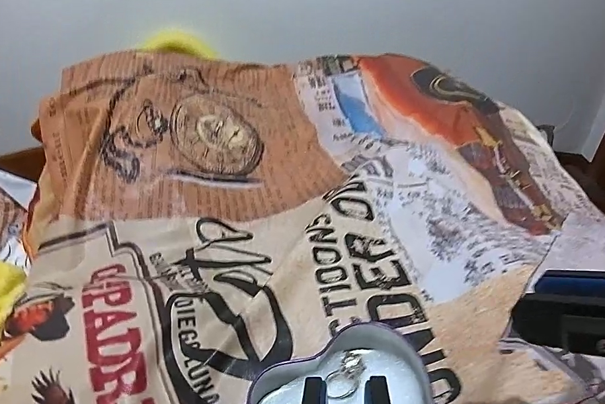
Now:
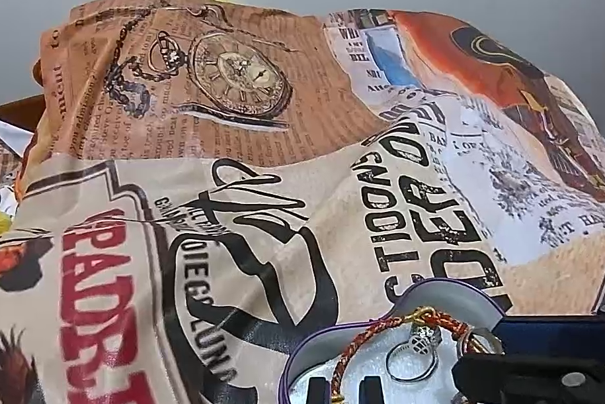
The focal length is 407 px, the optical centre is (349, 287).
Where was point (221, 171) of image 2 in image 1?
[203, 228]
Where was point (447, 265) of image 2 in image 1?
[381, 308]
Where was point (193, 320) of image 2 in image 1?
[186, 359]
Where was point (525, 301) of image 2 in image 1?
[446, 332]
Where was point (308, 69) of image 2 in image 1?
[278, 123]
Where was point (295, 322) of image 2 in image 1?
[261, 358]
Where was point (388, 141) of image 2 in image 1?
[338, 201]
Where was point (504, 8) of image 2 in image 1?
[473, 34]
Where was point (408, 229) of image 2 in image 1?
[349, 280]
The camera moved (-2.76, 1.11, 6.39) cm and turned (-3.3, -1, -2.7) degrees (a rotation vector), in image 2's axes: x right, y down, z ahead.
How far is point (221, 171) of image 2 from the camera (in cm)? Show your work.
In image 1: (203, 228)
Lens distortion: too large to triangulate
Depth by eye ≈ 34.2 cm
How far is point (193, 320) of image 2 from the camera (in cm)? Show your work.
In image 1: (186, 359)
Lens distortion: too large to triangulate
Depth by eye ≈ 17.3 cm
